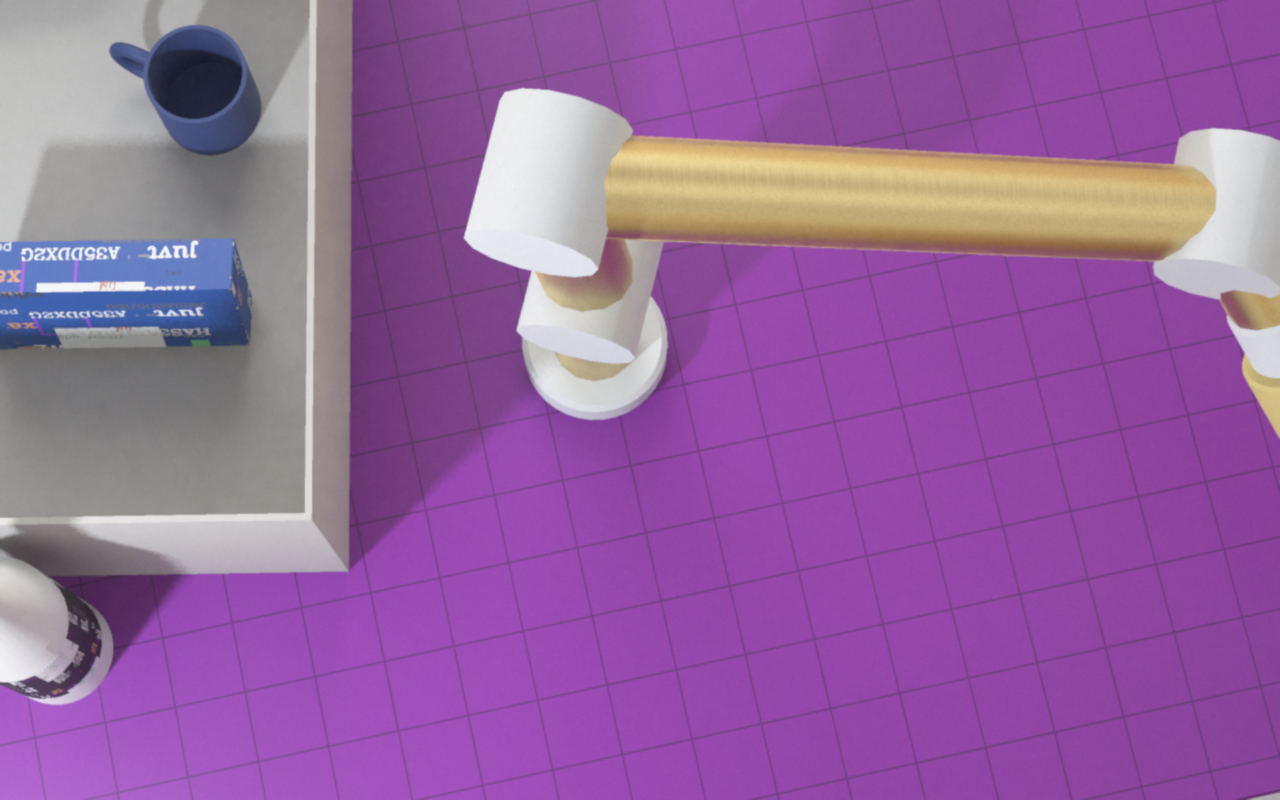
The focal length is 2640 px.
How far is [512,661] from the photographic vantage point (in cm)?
185.1

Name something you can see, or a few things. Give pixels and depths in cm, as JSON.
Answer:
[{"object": "mug", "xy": [197, 87], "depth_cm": 193.1}]

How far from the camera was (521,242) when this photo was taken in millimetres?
1482

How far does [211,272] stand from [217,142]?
0.135 meters

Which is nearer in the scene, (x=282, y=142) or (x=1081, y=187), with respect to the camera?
(x=1081, y=187)

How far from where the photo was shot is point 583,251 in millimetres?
1478

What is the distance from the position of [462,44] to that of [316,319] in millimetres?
339

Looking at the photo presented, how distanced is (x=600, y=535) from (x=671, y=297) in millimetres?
181

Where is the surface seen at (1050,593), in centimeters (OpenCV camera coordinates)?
(28.9, 13.6, 186.2)

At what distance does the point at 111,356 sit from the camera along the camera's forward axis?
189.3cm

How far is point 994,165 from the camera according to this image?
61.74 inches

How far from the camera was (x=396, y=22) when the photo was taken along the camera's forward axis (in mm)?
1950

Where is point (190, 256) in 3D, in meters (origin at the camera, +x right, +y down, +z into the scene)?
(-0.308, -0.098, 1.812)

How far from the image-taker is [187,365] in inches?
74.48

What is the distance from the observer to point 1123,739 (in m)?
1.841

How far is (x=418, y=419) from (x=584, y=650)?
0.204 metres

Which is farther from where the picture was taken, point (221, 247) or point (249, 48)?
point (249, 48)
